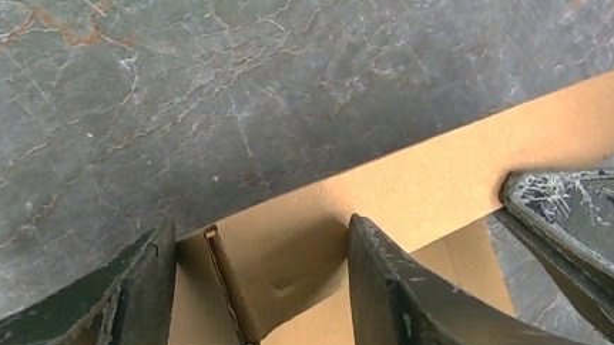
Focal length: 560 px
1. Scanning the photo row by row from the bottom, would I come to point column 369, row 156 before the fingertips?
No.
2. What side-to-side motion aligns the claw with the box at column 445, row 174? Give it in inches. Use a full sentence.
With respect to the gripper tips, the lateral displacement of the box at column 445, row 174 is 2.2 inches to the right.
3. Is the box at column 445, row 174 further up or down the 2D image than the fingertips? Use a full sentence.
In the 2D image, the box at column 445, row 174 appears further up.
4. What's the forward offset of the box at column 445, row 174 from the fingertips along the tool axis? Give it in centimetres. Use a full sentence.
Measured along the approach axis, the fingertips are short of the box at column 445, row 174 by 2.7 centimetres.
